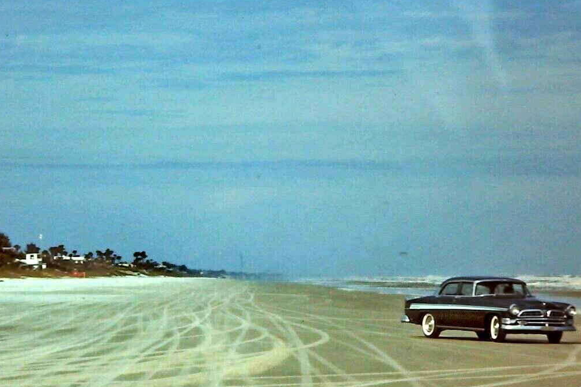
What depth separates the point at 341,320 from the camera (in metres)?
33.2

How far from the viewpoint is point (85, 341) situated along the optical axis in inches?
880

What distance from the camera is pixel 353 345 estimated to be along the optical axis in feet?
72.3

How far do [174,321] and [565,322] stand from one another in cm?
1156

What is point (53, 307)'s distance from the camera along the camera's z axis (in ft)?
138

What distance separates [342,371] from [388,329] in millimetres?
12702

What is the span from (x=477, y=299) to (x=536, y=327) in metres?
1.67

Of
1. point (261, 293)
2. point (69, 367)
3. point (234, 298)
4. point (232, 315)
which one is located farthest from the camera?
point (261, 293)

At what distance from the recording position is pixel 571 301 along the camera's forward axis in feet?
171

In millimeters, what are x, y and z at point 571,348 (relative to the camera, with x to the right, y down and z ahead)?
(5395, 2987, 22534)

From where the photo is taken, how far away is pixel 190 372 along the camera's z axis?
52.6 ft

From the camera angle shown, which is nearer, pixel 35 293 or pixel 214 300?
pixel 214 300

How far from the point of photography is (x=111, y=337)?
78.7 feet

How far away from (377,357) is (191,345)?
161 inches

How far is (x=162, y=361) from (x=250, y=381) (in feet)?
10.7

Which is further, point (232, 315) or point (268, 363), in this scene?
point (232, 315)

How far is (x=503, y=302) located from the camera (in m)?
24.7

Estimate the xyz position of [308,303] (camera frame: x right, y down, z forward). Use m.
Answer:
(0.78, 4.69, 49.32)

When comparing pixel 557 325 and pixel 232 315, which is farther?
pixel 232 315

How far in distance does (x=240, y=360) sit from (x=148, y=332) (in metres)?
8.06

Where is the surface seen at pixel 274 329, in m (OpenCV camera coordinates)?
(-0.39, 3.25, 27.81)

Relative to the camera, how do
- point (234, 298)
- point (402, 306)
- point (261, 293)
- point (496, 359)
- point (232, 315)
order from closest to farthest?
point (496, 359), point (232, 315), point (402, 306), point (234, 298), point (261, 293)

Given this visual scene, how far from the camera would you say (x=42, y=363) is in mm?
17294
